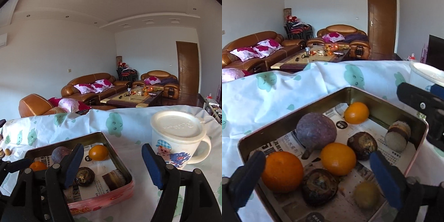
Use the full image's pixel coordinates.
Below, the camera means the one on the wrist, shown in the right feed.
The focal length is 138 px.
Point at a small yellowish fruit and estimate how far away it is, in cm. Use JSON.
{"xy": [366, 194], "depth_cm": 11.3}
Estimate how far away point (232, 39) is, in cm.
212.4
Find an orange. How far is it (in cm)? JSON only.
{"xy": [282, 171], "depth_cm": 12.1}
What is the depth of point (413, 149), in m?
0.158
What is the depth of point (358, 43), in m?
2.794
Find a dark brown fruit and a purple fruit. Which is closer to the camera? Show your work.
Dark brown fruit: pixel (320, 186), depth ≈ 11.7 cm
Purple fruit: pixel (316, 130), depth ≈ 15.2 cm
Comparison: 11.7 < 15.2
Closer: dark brown fruit
